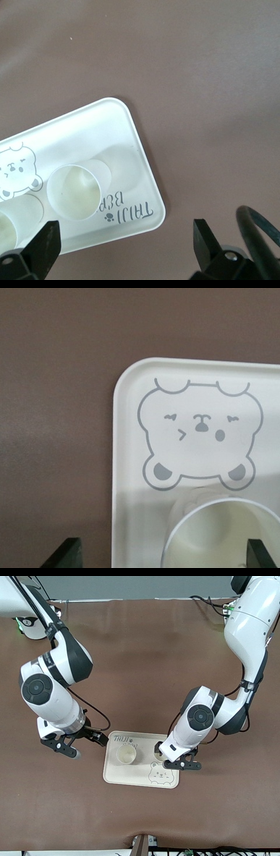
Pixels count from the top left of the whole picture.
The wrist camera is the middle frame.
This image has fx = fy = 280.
<question>Teleop check: in the wrist view, should I jog up or down to line up with the cup at x=226, y=557, and how far?
A) 2.8 centimeters up
B) 2.8 centimeters down</question>
<answer>B</answer>
<question>The cup at x=226, y=557, relative to the gripper: left side or right side?
A) right
B) left</question>
<answer>A</answer>
<question>Along the tool's pointing axis, how far past the tip is the cup at x=226, y=557?
A) 9.7 centimeters
B) 1.5 centimeters
C) 5.2 centimeters
D) 2.8 centimeters</question>
<answer>C</answer>
